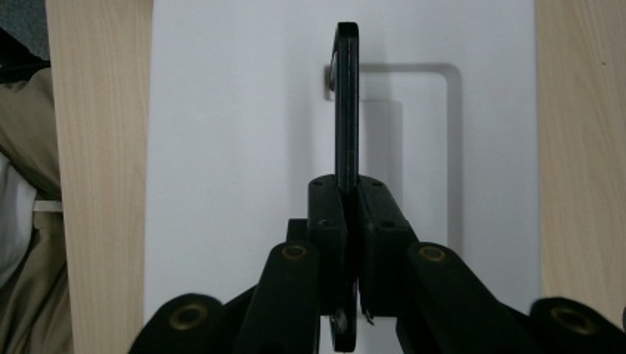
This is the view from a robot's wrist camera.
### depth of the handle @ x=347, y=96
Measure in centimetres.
8.9 centimetres

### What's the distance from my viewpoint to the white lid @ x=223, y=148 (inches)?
6.2 inches

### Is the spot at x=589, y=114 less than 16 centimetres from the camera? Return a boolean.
False

